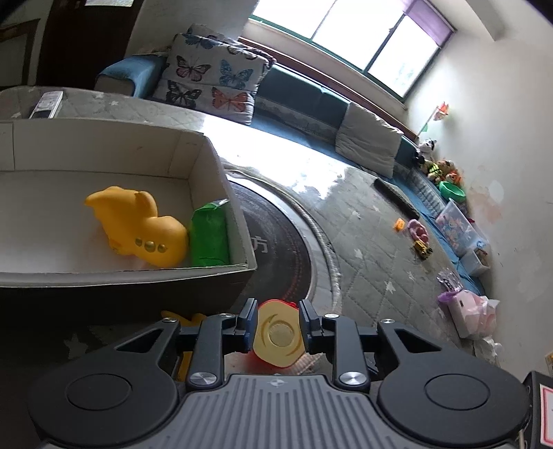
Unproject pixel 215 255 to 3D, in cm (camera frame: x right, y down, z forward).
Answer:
(-4.8, 1.0, 19.3)

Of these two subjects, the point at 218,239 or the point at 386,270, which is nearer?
the point at 218,239

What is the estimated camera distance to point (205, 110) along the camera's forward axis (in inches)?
49.29

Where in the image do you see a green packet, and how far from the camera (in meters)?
(209, 235), 0.199 meters

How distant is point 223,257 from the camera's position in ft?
0.635

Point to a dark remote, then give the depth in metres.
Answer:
(397, 197), 0.627 metres

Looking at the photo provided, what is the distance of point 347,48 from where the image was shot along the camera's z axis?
201.2 centimetres

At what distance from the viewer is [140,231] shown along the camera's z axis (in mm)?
174

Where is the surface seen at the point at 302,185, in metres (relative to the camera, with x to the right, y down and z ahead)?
(0.041, -0.099, 0.437)

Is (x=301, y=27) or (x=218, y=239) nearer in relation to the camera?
(x=218, y=239)

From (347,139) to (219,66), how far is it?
109.3 centimetres

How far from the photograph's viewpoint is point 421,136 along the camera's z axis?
2243 millimetres

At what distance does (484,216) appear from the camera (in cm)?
158.4

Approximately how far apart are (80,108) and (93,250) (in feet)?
1.088

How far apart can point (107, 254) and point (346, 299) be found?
262mm

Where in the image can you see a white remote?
(47, 104)

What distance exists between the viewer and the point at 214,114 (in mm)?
1278

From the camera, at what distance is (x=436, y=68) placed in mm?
2000

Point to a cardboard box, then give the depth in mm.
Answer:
(221,180), 221 mm

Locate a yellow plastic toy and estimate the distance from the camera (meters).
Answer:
(138,225), 0.176 meters

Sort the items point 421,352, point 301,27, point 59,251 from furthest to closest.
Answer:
point 301,27 → point 59,251 → point 421,352

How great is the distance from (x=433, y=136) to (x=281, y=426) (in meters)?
2.817
